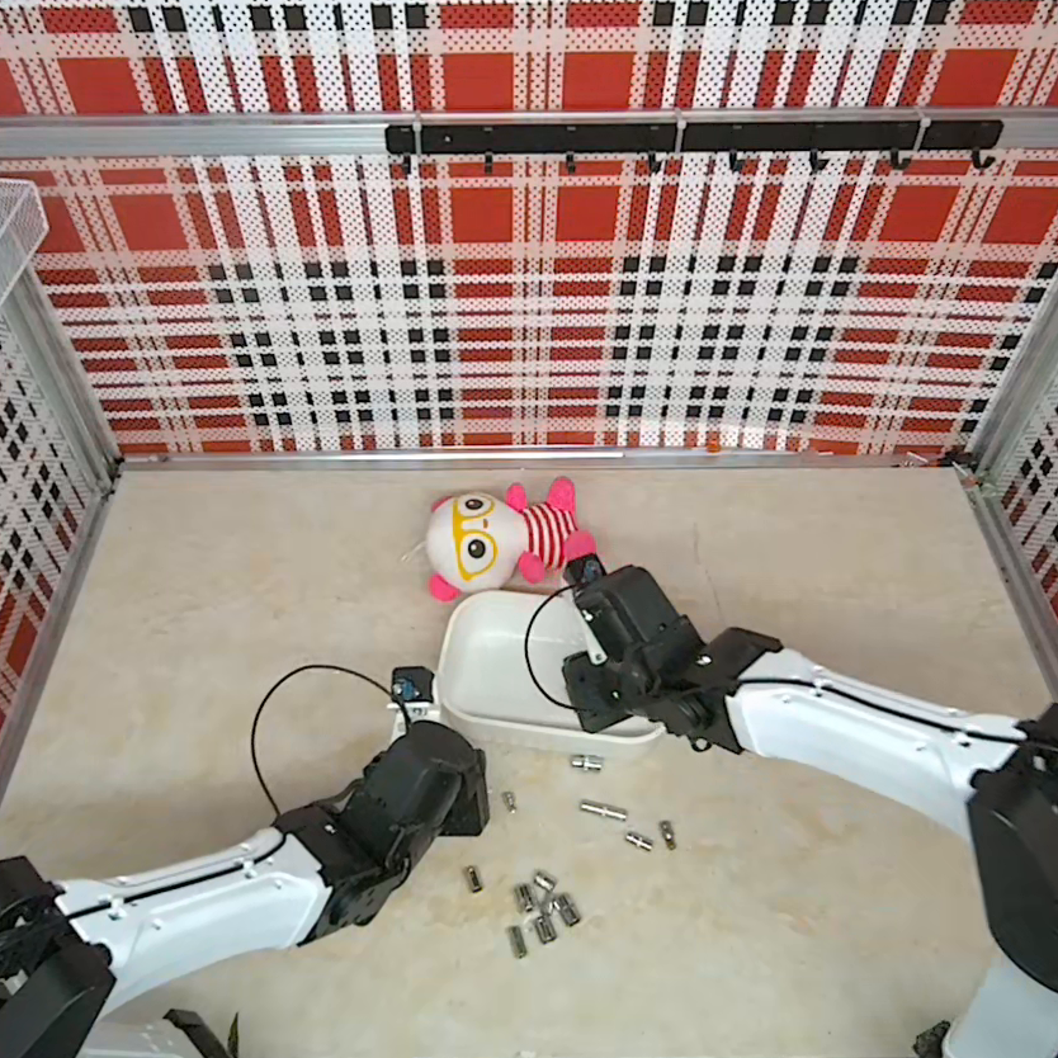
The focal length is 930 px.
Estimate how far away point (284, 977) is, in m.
0.829
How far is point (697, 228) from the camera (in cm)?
103.1
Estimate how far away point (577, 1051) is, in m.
0.794
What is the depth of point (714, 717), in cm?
64.0
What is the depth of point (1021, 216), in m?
1.006
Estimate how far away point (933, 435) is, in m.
1.254
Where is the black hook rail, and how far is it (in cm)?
(489, 140), 89.6 cm
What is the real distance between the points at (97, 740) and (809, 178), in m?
0.964
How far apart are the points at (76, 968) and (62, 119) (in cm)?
82.0
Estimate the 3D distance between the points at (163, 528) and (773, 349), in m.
0.806
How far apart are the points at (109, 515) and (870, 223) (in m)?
0.987
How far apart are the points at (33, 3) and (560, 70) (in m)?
0.480
